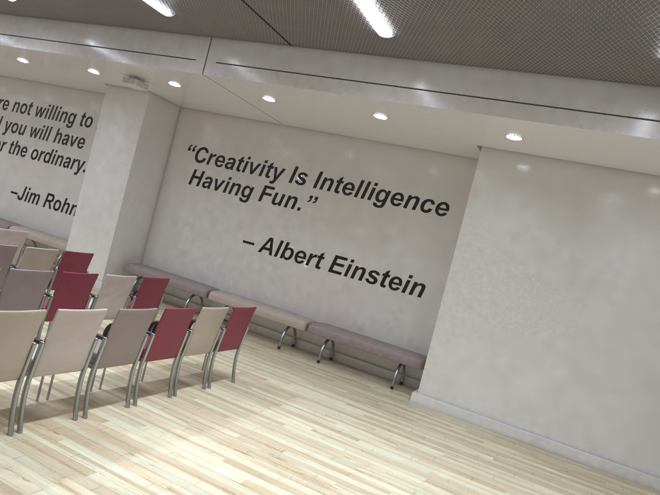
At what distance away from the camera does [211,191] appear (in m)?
10.2

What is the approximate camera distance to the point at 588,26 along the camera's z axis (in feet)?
15.2

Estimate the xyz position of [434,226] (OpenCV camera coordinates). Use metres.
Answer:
(1.57, -0.32, 8.58)

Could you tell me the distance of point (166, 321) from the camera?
196 inches

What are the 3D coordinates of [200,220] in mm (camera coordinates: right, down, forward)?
(-2320, -499, 10212)

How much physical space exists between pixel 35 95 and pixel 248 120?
5.36 meters

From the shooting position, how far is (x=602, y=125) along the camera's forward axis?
5605 millimetres

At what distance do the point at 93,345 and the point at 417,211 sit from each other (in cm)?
553

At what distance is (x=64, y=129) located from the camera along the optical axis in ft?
38.3

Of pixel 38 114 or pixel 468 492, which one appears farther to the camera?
pixel 38 114

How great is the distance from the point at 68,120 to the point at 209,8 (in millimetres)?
6564

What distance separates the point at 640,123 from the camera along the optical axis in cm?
548

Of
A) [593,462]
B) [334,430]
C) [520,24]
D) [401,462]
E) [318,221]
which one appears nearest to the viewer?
[520,24]

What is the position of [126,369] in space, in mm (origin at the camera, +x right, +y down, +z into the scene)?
(-2084, 1246, 5857)

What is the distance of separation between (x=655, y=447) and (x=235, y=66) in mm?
6782

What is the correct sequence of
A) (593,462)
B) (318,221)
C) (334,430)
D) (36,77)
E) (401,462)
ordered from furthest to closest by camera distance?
1. (36,77)
2. (318,221)
3. (593,462)
4. (334,430)
5. (401,462)

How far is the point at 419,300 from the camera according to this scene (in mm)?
8562

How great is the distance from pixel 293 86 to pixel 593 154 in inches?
141

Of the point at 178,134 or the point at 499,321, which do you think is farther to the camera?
the point at 178,134

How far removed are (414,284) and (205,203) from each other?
160 inches

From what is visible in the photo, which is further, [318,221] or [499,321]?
[318,221]

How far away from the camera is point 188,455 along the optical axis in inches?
167

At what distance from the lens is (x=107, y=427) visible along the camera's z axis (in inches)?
171
